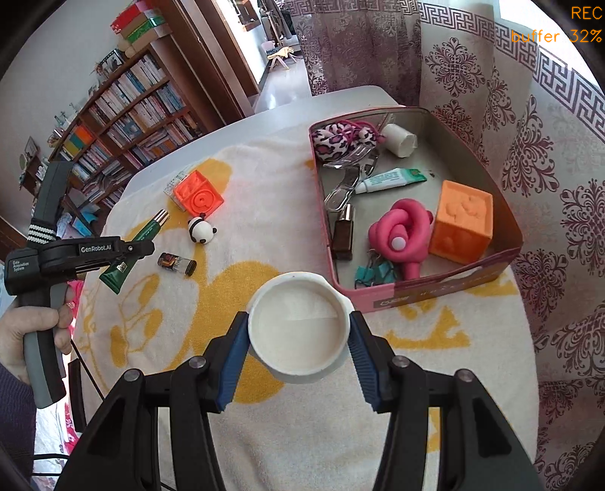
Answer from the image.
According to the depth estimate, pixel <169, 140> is fifty inches from the camera.
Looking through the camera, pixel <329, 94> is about eighteen inches away.
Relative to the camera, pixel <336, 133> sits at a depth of ten inches.
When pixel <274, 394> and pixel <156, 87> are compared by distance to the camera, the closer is pixel <274, 394>.
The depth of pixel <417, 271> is seven inches.
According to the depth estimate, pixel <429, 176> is ten inches from the camera.
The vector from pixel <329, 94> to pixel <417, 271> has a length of nineteen inches.
